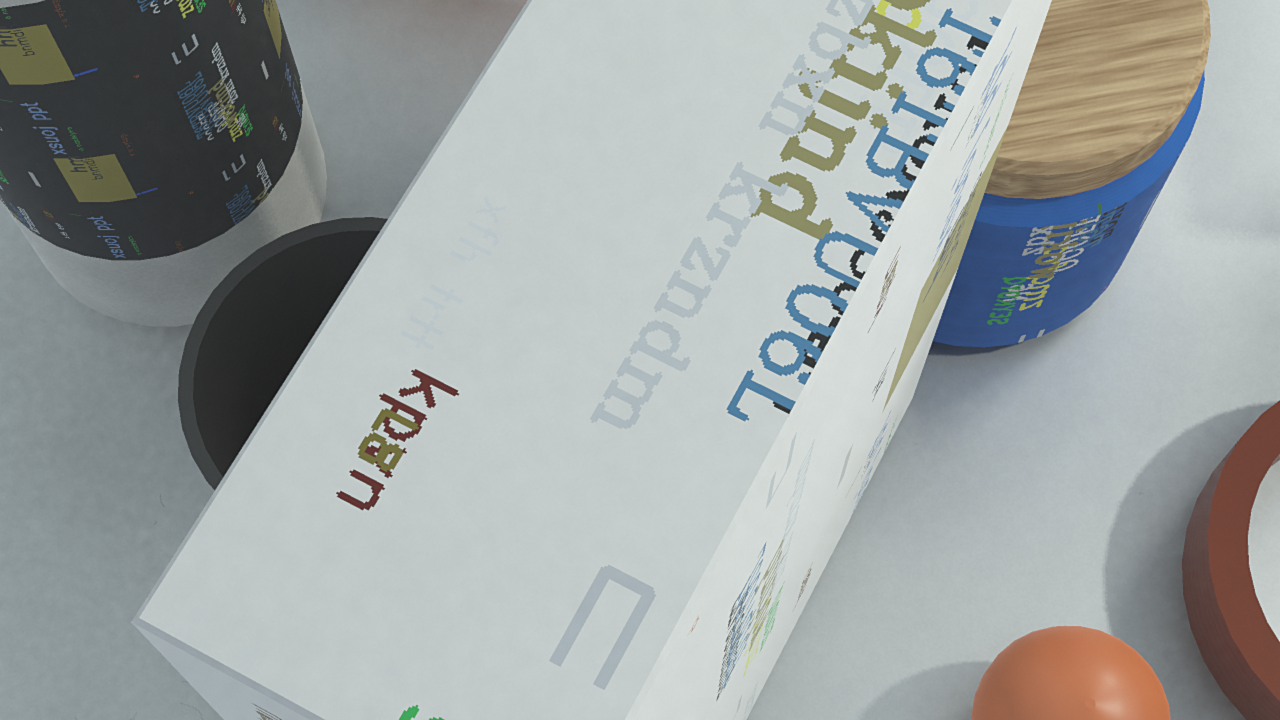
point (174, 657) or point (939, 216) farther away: point (939, 216)
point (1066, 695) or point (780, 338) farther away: point (1066, 695)
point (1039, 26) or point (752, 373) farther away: point (1039, 26)
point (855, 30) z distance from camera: 27 centimeters
